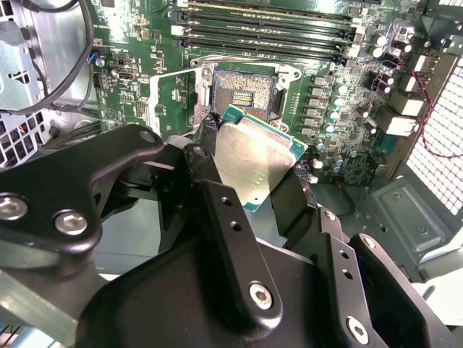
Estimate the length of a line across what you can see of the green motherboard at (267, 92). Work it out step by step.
True span ≈ 27.9 cm
Endpoints: (97, 92), (390, 92)
Apparent span = 390 − 97 = 293 px
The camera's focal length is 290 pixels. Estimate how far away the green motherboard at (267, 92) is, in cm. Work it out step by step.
Depth = focal length × true span / apparent span = 290 × 27.9 / 293 = 27.6 cm
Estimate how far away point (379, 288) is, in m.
0.10
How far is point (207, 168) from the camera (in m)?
0.11
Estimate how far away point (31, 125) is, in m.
0.28
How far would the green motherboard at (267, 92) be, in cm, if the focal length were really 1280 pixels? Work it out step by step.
Depth = focal length × true span / apparent span = 1280 × 27.9 / 293 = 121.9 cm
